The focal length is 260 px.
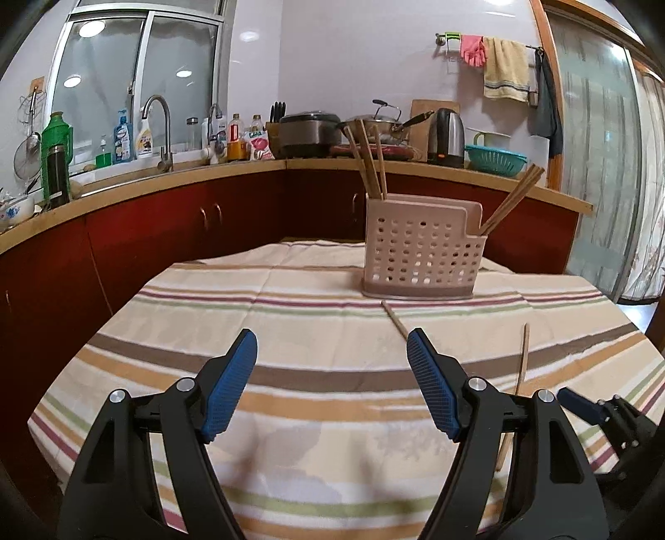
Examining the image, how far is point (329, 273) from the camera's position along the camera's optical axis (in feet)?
1.481

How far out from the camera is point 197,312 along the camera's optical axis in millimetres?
332

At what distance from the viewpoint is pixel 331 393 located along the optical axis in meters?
0.224

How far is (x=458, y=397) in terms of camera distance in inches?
2.74

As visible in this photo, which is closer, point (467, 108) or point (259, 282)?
point (259, 282)

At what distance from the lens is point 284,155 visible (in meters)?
1.154

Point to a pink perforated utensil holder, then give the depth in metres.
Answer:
[419,248], 0.339 metres

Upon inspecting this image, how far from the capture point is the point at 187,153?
43.01 inches

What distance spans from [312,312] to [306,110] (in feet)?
5.111

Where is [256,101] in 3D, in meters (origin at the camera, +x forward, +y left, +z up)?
(1.360, 0.501, 1.091)

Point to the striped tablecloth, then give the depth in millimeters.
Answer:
(291, 340), 292 millimeters

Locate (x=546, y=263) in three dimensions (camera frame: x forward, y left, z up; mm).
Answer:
(599, -672, 16)

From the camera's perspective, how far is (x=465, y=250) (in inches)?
13.25

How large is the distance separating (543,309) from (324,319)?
377mm

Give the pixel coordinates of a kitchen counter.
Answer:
(208, 170)

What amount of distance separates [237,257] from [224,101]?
124.6 centimetres

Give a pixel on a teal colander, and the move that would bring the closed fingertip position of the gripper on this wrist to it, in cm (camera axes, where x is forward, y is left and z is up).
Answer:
[493, 160], offset (67.9, -64.1, 46.5)

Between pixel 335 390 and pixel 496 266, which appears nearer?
pixel 335 390

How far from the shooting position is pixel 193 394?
68 millimetres

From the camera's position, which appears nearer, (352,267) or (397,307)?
(397,307)

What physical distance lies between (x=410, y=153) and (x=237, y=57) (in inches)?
48.62
